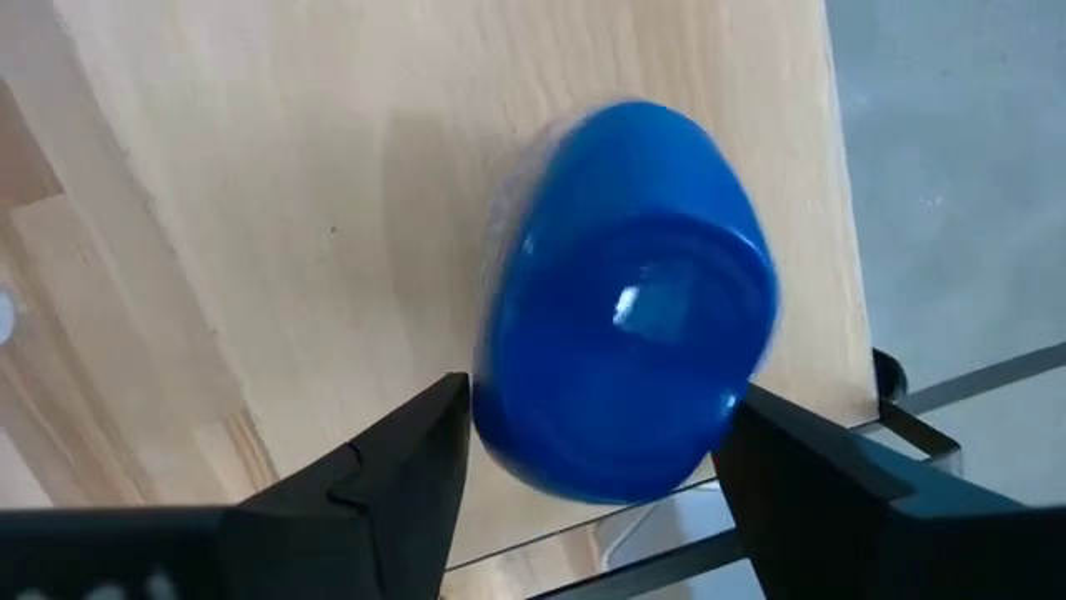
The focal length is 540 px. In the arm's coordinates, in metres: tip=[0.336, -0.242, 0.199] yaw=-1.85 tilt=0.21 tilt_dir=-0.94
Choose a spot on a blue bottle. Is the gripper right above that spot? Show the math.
Blue bottle: at (630, 315)
Going straight down, the gripper lands at: (595, 392)
Offset right in the image ~ -0.002 m
Offset up in the image ~ 0.022 m
Image right, in the arm's axes = (cos(yaw), sin(yaw)) = (cos(-1.85), sin(-1.85)) = (-0.276, -0.961)
Image up, in the arm's axes = (-sin(yaw), cos(yaw)) = (0.961, -0.276)
Move = offset right * image right + offset up * image up = -0.002 * (-0.276, -0.961) + 0.022 * (0.961, -0.276) = (0.022, -0.004) m
New position = tip + move = (0.336, -0.242) + (0.022, -0.004) = (0.358, -0.246) m
Length of the move = sqrt(0.022**2 + (-0.004)**2) = 0.022 m
Lined up (within 0.02 m)? 0.022 >= 0.02, so no
